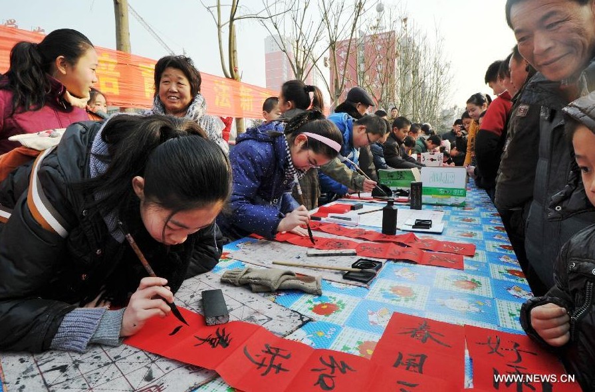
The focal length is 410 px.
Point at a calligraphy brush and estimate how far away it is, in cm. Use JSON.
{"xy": [149, 270], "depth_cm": 87.5}
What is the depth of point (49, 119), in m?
1.42
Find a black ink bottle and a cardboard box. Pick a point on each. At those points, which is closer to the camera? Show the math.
Black ink bottle: at (389, 218), depth ≈ 152.6 cm
Cardboard box: at (444, 186), depth ≈ 212.9 cm
Depths: 152.6 < 212.9
Closer: black ink bottle
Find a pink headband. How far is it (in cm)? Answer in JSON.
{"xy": [324, 141], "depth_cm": 147.6}
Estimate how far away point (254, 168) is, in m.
1.48
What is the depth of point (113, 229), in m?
0.87
